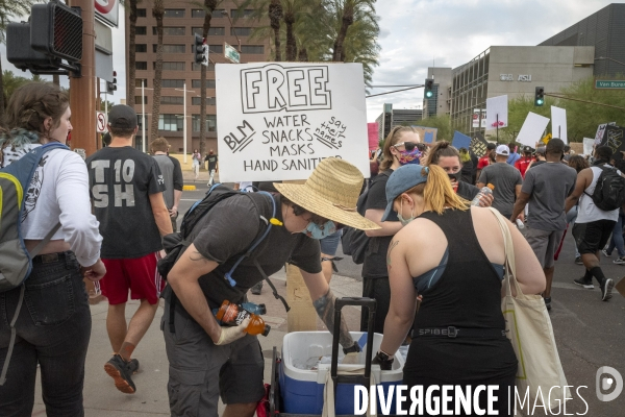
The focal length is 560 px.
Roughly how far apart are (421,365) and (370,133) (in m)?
8.57

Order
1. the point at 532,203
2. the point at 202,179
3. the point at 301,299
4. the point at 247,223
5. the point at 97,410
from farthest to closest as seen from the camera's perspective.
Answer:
the point at 202,179 > the point at 532,203 > the point at 301,299 > the point at 97,410 > the point at 247,223

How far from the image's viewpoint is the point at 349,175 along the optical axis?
8.72ft

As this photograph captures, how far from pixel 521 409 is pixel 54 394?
86.5 inches

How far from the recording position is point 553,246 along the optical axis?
6750 mm

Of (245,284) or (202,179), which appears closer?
(245,284)

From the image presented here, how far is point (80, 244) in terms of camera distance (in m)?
2.38

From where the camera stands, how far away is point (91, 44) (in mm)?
5676

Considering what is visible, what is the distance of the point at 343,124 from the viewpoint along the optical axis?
3.92m

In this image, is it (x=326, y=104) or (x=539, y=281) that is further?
(x=326, y=104)

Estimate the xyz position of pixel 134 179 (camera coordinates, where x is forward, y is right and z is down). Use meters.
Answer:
(4.19, -1.34, -0.22)

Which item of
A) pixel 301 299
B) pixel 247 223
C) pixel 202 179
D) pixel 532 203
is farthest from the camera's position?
pixel 202 179

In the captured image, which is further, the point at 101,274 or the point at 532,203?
the point at 532,203

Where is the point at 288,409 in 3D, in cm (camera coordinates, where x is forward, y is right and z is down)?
(256, -11, 92)

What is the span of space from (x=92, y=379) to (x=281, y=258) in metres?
2.46

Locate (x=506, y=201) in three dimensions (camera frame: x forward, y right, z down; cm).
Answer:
(847, 296, -10)

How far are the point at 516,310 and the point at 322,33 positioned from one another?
33.3m

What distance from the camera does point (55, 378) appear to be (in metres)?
2.57

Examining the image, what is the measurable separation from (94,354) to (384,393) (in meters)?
3.09

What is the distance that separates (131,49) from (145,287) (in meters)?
25.2

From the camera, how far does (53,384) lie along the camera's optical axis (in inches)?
102

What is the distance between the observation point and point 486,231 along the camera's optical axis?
8.02ft

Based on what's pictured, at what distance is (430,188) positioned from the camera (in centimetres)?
256
